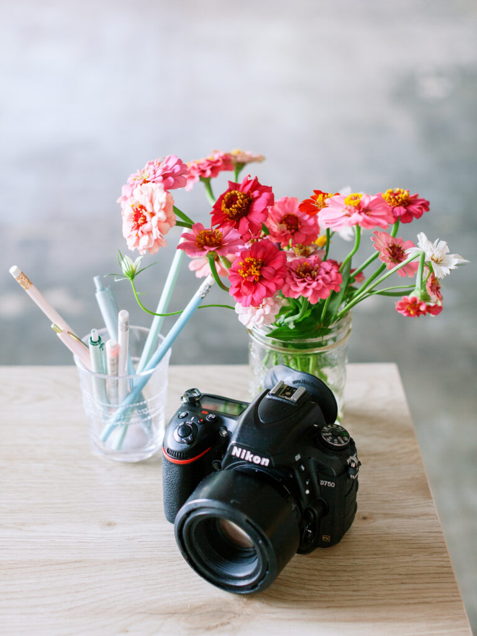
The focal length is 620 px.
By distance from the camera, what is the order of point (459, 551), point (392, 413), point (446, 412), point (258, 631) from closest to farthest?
point (258, 631)
point (392, 413)
point (459, 551)
point (446, 412)

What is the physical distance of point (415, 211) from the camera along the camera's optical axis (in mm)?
595

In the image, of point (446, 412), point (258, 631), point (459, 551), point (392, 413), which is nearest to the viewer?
point (258, 631)

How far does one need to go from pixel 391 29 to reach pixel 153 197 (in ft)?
4.36

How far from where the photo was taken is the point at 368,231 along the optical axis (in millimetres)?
1380

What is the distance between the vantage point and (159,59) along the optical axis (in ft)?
5.14

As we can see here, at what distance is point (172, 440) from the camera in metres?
0.58

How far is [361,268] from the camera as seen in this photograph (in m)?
0.67

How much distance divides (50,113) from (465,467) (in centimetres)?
131

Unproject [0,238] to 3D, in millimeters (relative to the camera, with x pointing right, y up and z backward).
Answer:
(-612, 203, -1604)

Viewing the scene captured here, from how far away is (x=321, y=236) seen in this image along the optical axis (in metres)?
0.69

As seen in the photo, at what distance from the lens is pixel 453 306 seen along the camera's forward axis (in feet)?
5.13

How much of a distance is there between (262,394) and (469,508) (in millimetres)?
872

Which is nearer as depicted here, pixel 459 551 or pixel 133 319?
pixel 459 551

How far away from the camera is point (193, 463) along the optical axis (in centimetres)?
58

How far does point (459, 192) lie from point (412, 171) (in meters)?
0.14

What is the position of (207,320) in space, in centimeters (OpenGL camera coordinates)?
(-8, -1, -159)

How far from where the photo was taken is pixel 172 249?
163 cm

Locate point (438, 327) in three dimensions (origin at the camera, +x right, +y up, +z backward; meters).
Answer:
(0.50, -0.02, -1.55)

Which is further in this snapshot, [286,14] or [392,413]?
[286,14]

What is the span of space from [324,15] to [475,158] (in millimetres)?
541

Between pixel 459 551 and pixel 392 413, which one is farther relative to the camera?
pixel 459 551

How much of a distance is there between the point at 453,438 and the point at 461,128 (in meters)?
0.83
